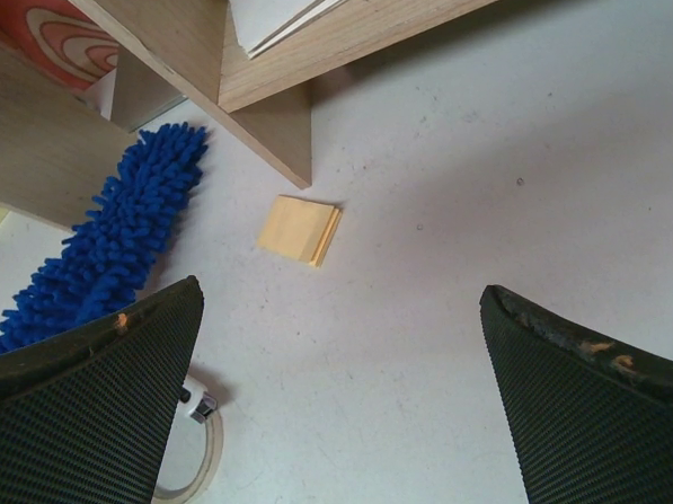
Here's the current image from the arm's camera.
What's the forward offset of the blue duster at (x=97, y=275) from the fingertips along the tool axis? 5.9 inches
Which side of the fingers is the blue duster at (x=97, y=275) on, and how far over? 8.9 inches to the left
